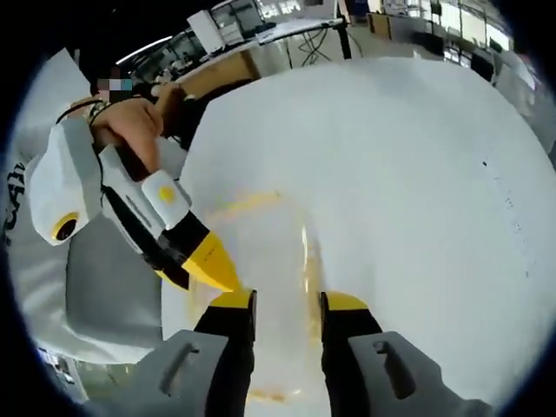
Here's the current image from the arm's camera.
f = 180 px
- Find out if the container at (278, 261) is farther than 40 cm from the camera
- no
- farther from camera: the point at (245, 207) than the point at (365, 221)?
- yes
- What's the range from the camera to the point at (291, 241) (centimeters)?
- roughly 21.8 cm
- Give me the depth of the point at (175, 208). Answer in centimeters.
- roughly 8.5 cm
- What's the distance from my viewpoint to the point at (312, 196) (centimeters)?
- roughly 23.7 cm
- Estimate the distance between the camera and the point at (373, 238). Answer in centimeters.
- roughly 19.2 cm
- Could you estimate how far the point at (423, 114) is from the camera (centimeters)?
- roughly 24.8 cm
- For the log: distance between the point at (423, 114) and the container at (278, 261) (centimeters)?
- roughly 37.9 cm
